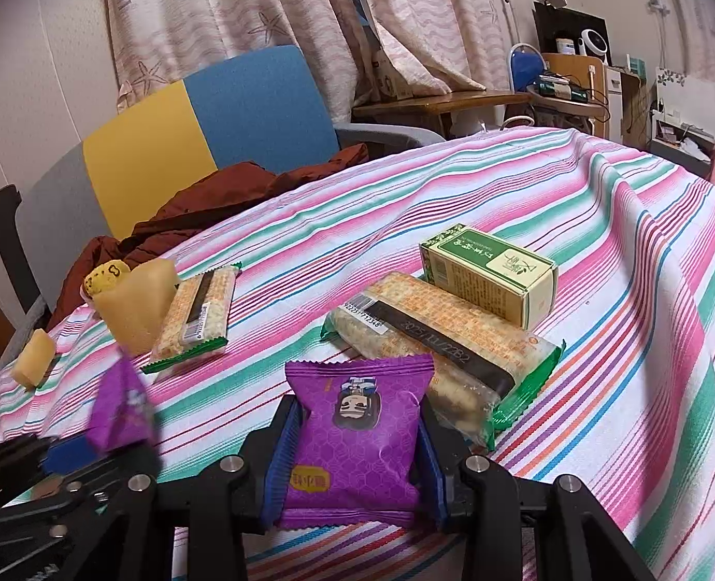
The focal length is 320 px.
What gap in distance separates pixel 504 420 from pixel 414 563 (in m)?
0.057

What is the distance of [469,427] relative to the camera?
100 mm

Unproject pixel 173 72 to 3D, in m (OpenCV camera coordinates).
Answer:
(-0.625, -0.780, 0.779)

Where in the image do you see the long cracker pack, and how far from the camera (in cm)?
(439, 335), 12.7 cm

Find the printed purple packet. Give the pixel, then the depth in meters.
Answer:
(356,433), 0.088 meters

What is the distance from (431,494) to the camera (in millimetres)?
70

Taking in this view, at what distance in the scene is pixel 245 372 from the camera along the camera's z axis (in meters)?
0.162

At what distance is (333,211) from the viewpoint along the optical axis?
12.30 inches

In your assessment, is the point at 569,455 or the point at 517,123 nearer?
the point at 569,455

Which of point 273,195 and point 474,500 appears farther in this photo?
point 273,195

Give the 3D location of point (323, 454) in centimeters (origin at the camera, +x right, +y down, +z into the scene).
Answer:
(-1.0, 4.8, 8.5)

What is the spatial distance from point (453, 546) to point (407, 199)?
0.904 feet

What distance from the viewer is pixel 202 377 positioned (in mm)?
167

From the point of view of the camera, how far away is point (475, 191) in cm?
28.4

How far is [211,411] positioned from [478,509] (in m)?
0.137

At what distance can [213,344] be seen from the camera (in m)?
0.171

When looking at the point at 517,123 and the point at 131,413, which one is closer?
the point at 131,413

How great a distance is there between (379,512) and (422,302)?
95mm

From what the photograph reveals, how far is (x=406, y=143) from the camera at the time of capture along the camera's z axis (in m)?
0.619
